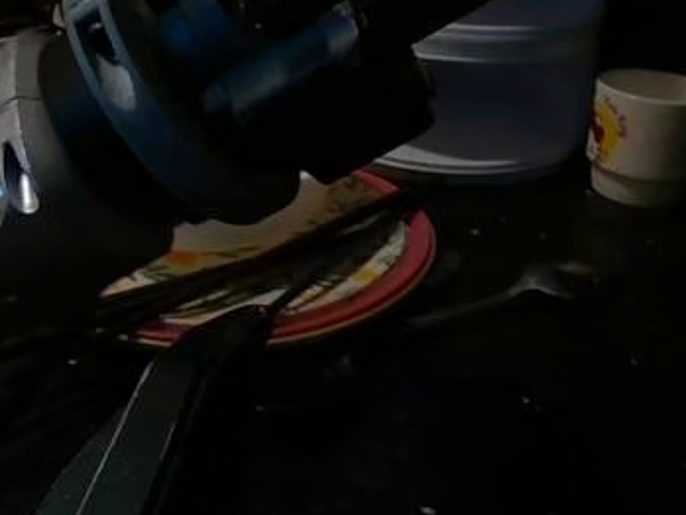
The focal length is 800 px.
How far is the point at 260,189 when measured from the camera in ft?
0.59

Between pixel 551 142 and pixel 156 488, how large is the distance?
0.55m

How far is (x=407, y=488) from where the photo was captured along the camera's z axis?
12.34 inches

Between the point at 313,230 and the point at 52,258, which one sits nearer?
the point at 52,258

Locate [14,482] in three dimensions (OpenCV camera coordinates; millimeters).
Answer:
(-121, 83, 315)

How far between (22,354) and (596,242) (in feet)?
1.10

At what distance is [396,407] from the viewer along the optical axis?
0.35 meters

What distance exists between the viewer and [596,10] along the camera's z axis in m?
0.56

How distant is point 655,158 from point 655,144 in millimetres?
10

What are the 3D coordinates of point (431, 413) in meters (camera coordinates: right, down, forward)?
(0.040, 0.069, 0.351)

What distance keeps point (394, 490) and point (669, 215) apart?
33.2 centimetres

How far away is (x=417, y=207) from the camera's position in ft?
1.58

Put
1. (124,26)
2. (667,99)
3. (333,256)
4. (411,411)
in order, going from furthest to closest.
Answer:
(667,99), (333,256), (411,411), (124,26)

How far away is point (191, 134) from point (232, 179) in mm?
13

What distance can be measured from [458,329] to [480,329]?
12mm

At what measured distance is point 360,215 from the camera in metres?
0.46

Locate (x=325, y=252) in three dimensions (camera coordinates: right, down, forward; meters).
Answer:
(-0.009, -0.004, 0.433)

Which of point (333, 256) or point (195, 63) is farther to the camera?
point (333, 256)

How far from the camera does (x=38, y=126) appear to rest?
17.0 cm

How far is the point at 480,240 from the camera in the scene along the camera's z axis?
49.8cm

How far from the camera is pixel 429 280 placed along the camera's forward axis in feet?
1.47

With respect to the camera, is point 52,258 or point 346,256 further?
point 346,256

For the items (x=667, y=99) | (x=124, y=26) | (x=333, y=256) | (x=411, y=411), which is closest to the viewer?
(x=124, y=26)
